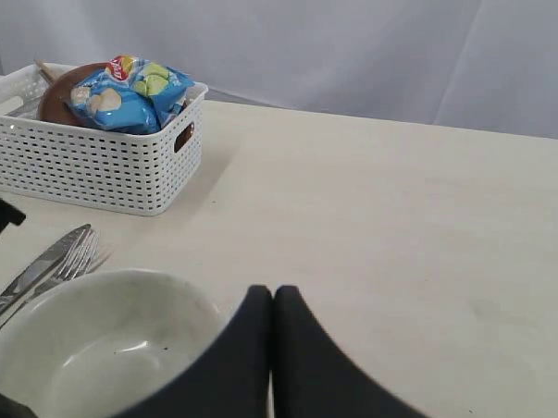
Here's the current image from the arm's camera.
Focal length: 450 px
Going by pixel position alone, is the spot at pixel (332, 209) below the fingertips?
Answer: No.
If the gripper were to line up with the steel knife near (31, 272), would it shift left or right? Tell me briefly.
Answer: For the steel knife near (31, 272), it's left.
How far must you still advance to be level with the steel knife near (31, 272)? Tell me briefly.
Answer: Approximately 24.0 cm.
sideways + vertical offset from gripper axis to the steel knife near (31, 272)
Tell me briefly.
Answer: You'd move 19.0 cm left and 11.4 cm down.
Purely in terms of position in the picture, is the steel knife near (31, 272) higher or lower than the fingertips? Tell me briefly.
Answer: In the picture, the steel knife near (31, 272) appears higher than the fingertips.
